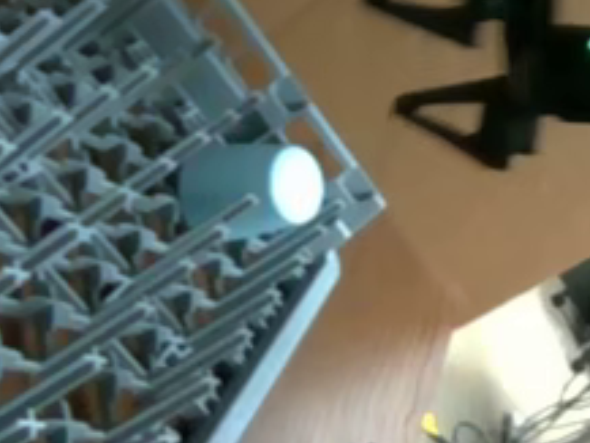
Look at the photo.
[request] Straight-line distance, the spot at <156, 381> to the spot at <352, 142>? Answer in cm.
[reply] 49.7 centimeters or so.
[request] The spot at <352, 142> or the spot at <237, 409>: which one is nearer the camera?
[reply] The spot at <237, 409> is the nearer one.
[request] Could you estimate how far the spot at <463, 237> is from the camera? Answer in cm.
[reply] I'd estimate 102.7 centimeters.
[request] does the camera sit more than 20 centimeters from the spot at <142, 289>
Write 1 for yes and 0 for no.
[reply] 1
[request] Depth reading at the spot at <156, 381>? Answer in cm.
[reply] Depth: 57.7 centimeters.
